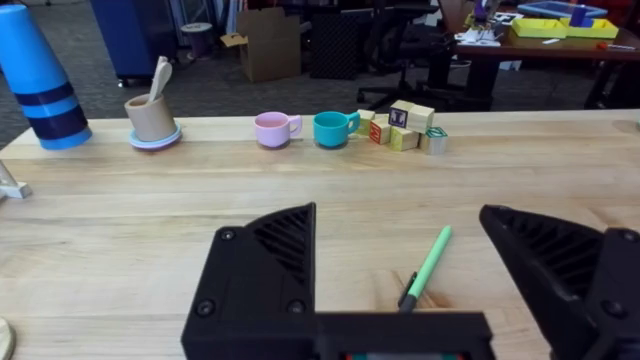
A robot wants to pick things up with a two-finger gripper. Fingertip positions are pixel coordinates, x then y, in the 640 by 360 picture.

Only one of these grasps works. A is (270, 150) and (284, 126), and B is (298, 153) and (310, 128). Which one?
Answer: A

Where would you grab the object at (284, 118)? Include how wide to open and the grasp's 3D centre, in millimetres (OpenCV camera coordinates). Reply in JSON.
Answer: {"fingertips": [[252, 133], [304, 137]], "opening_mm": 86, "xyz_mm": [-62, -77, 580]}

